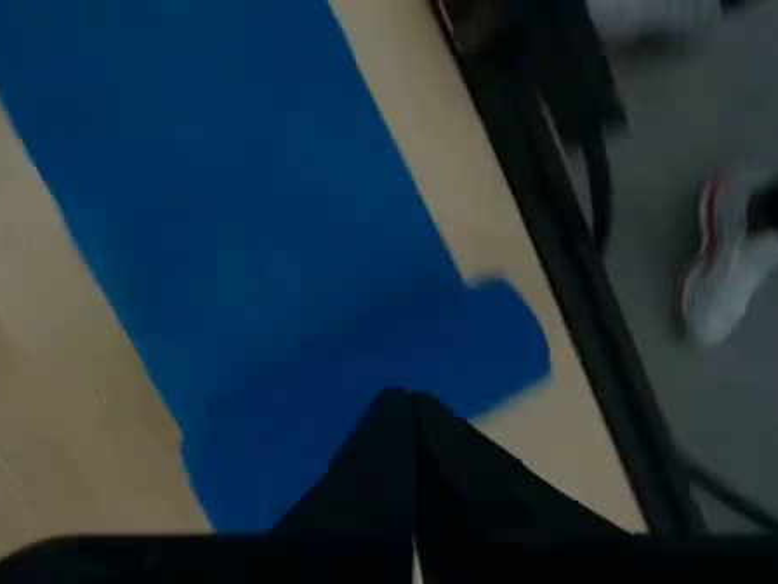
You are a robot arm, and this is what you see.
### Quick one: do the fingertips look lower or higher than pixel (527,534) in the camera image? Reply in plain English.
In the camera image, the fingertips appear higher than pixel (527,534).

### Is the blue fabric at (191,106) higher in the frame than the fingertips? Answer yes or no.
Yes.

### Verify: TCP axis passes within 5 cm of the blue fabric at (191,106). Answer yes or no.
no

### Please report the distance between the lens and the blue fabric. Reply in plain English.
Close to 16.9 cm.

